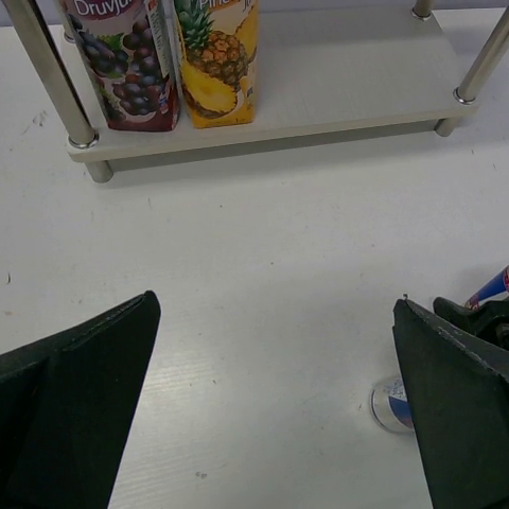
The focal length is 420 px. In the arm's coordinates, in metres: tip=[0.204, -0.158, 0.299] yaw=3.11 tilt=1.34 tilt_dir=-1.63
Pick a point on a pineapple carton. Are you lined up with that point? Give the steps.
Pineapple carton: pixel (215, 29)
Going straight down, the gripper lands at: (242, 401)
Error right in the image ≈ -0.050 m
Error up in the image ≈ 0.273 m
Image right, in the arm's axes = (cos(yaw), sin(yaw)) = (cos(3.11), sin(3.11)) = (-1.000, 0.032)
Image up, in the arm's axes = (-sin(yaw), cos(yaw)) = (-0.032, -1.000)
Move = error right × image right + error up × image up = -0.050 × (-1.000, 0.032) + 0.273 × (-0.032, -1.000) = (0.041, -0.275) m
Goal = tip + move = (0.204, -0.158) + (0.041, -0.275) = (0.245, -0.433) m
Length of the move = √(0.041² + (-0.275)²) = 0.278 m
Lined up (within 0.02 m)? 0.278 ≥ 0.02, so no
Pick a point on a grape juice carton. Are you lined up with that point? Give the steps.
Grape juice carton: pixel (121, 37)
Going straight down, the gripper lands at: (242, 401)
Error right in the image ≈ -0.123 m
Error up in the image ≈ 0.252 m
Image right, in the arm's axes = (cos(yaw), sin(yaw)) = (cos(3.11), sin(3.11)) = (-1.000, 0.032)
Image up, in the arm's axes = (-sin(yaw), cos(yaw)) = (-0.032, -1.000)
Move = error right × image right + error up × image up = -0.123 × (-1.000, 0.032) + 0.252 × (-0.032, -1.000) = (0.115, -0.256) m
Goal = tip + move = (0.204, -0.158) + (0.115, -0.256) = (0.319, -0.414) m
Length of the move = √(0.115² + (-0.256)²) = 0.281 m
Lined up (within 0.02 m)? 0.281 ≥ 0.02, so no
